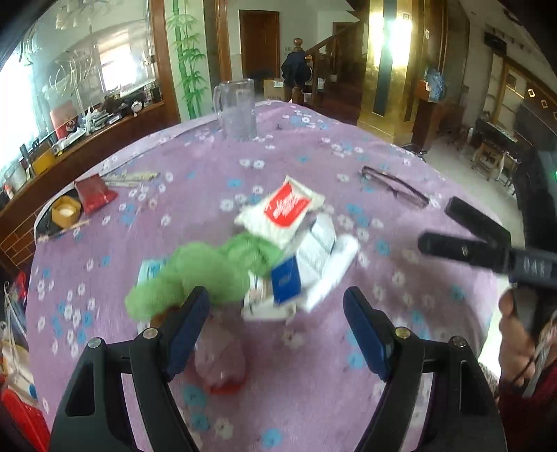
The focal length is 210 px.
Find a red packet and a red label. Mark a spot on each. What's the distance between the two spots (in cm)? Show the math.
Red packet: pixel (99, 196), depth ≈ 33.3 cm
Red label: pixel (283, 209), depth ≈ 26.0 cm
Difference in the image plane ≈ 38.6 cm
Depth difference = 33.3 - 26.0 = 7.3 cm
Distance = sqrt(difference in the image plane^2 + depth difference^2) = sqrt(38.6^2 + 7.3^2) = 39.3 cm
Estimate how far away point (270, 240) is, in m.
0.23
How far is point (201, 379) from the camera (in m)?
0.16
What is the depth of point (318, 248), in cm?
20.5
